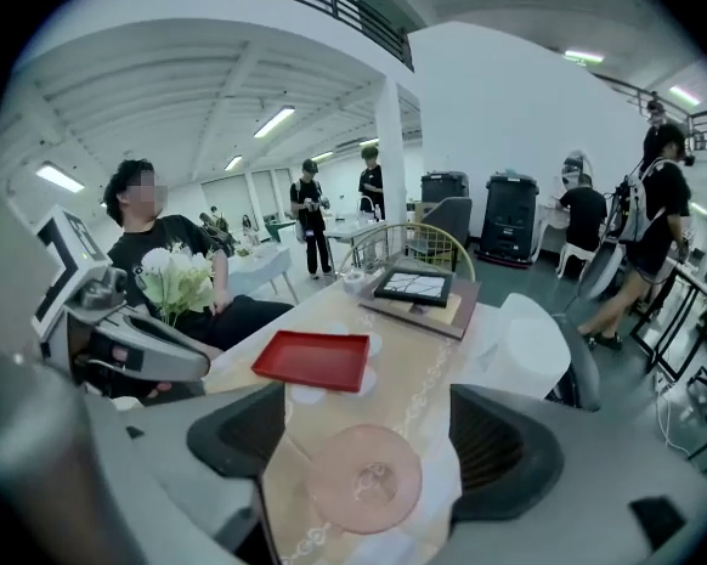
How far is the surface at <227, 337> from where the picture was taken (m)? approx. 0.58 meters
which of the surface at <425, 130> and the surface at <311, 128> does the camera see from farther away the surface at <311, 128>
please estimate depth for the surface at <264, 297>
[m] approx. 2.38 meters
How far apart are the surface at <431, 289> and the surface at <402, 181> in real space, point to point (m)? approx. 2.32 meters
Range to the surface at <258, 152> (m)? approx. 4.01 meters
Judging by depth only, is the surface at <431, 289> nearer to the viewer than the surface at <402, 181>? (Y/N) Y
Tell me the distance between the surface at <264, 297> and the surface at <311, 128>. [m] approx. 3.57 meters
